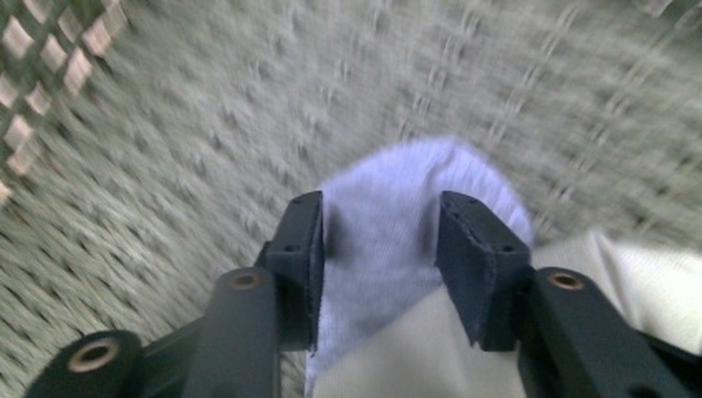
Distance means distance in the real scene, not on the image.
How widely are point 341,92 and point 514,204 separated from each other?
2.62 inches

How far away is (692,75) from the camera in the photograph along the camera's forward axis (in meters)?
0.107

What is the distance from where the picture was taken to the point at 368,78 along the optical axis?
0.394 ft

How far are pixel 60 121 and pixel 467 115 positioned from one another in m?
0.146

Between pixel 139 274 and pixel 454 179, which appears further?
pixel 139 274

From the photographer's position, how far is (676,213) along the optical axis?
106 mm

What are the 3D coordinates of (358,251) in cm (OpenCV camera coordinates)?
(0.2, 1.5, 9.8)

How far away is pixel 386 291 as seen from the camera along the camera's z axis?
9.8 centimetres

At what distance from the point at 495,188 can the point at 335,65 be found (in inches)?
2.59

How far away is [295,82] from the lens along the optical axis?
0.404 feet

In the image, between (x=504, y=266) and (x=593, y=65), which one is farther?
(x=593, y=65)

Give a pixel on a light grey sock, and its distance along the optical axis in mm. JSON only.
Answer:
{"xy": [389, 206], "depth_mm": 97}

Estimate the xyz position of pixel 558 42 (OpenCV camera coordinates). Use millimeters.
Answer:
(66, -49, 112)

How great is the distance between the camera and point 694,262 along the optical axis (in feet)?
0.344

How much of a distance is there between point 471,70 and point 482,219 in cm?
5.8

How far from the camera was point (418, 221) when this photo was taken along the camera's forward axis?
3.81 inches

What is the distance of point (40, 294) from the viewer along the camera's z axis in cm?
13.2

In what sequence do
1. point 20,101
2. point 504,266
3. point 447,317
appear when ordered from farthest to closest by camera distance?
point 20,101, point 447,317, point 504,266
